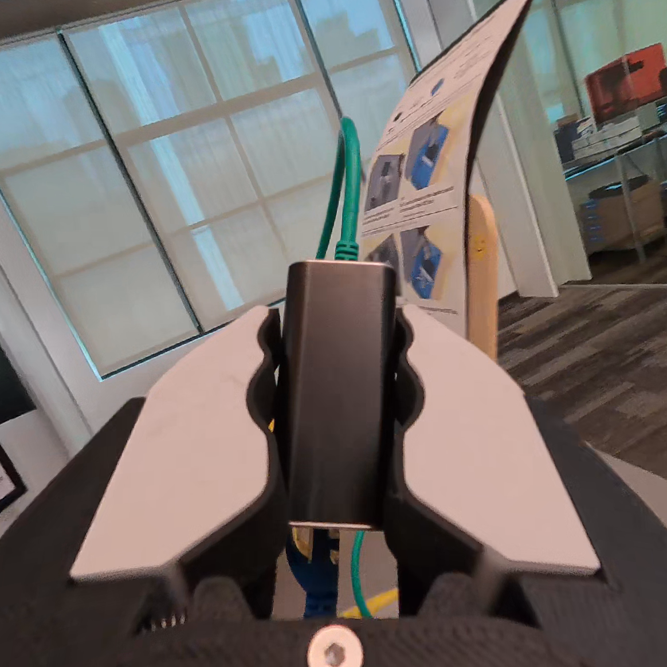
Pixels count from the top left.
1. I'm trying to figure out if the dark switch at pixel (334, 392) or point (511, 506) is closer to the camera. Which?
Point (511, 506)
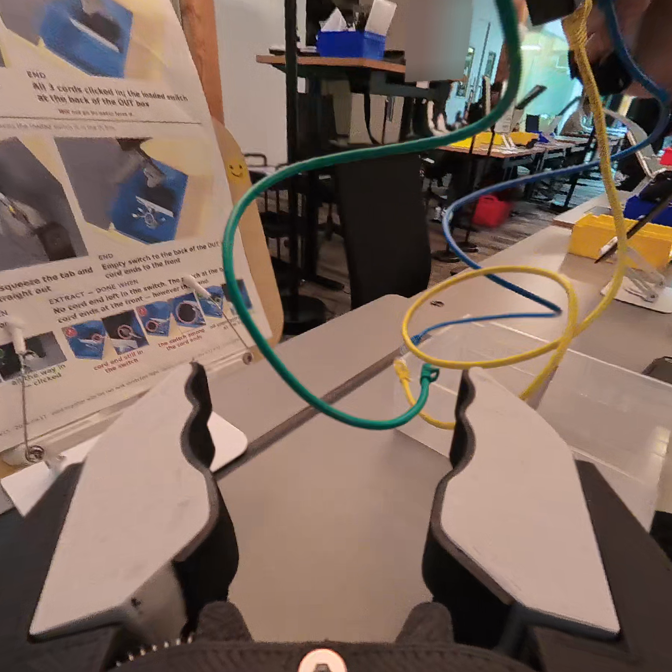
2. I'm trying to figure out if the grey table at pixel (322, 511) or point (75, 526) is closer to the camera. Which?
Point (75, 526)
